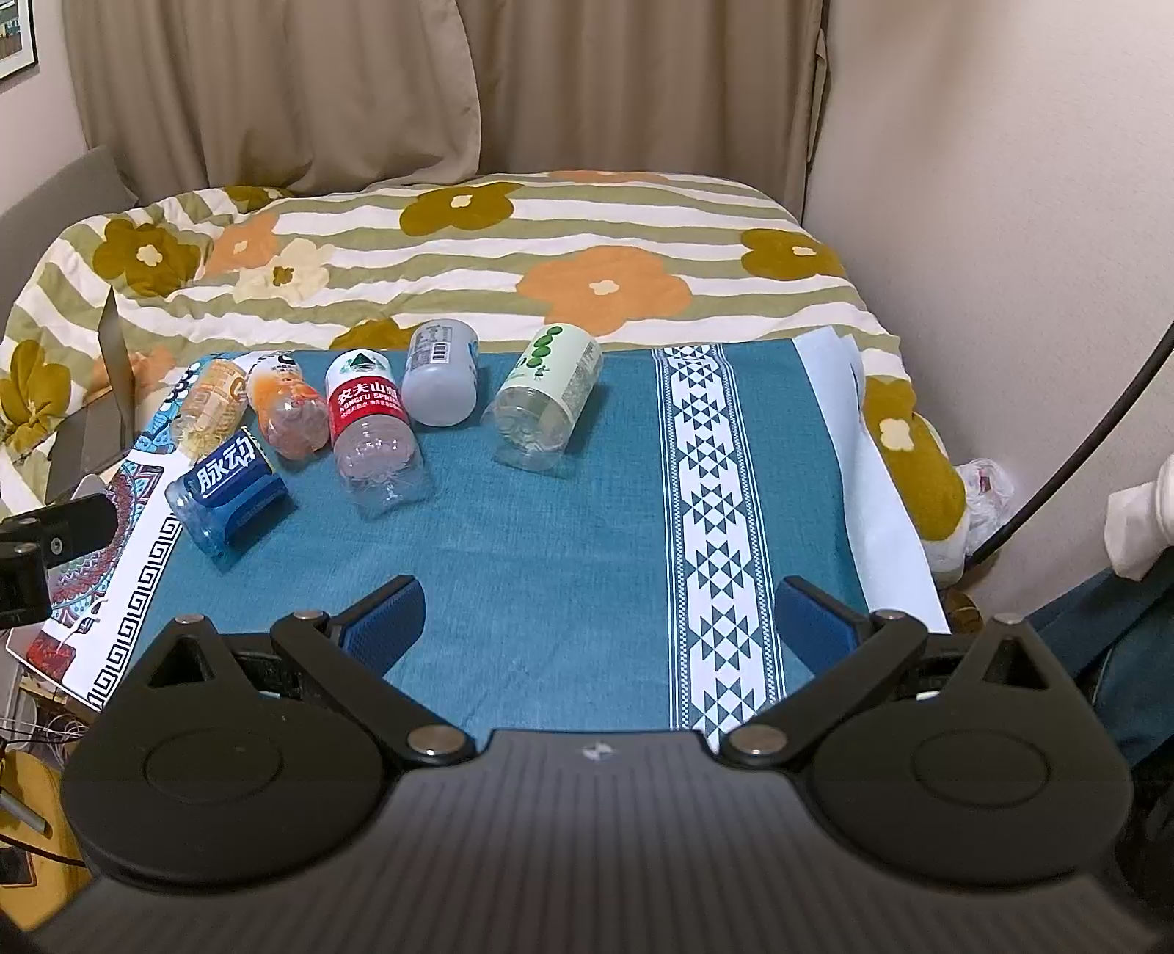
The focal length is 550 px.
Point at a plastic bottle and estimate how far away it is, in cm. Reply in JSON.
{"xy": [370, 434], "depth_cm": 35.5}
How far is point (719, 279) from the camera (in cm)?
91.6
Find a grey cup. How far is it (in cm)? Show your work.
Pixel: (439, 374)
Edges: (403, 373), (477, 373)
Span in pixels = 477 − 403 = 74 px
Physical span ≈ 5.7 cm
Depth = focal length × physical span / span in pixels = 550 × 5.7 / 74 = 42.4 cm
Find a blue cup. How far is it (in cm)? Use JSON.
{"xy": [227, 494], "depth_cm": 32.5}
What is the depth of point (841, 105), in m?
1.02
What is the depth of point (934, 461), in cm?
56.9
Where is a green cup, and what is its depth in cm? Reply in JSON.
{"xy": [544, 397], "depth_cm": 37.6}
